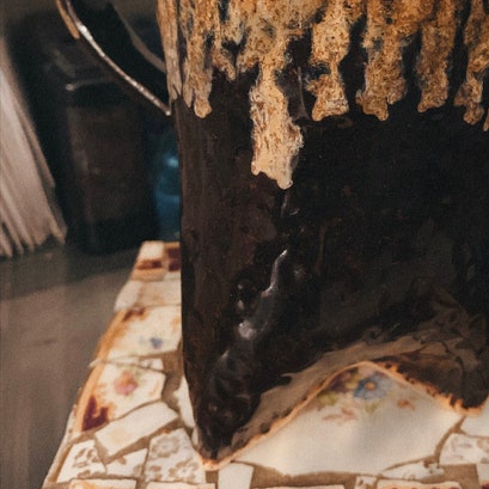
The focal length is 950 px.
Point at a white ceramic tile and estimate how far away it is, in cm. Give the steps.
Position in the image: (355, 428)
Edges: (240, 457), (453, 411)
Size in pixels = √((453 - 240)² + (457 - 411)²) = 218 px
True size ≈ 5.3 cm
Depth = focal length × true size / size in pixels = 950 × 5.3 / 218 = 23.1 cm
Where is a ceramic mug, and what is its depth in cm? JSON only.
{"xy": [329, 120], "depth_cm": 18.3}
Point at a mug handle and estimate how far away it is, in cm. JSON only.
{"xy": [98, 6], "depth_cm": 22.3}
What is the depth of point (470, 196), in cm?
19.8
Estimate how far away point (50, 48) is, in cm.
28.7
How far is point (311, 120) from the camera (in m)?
0.18
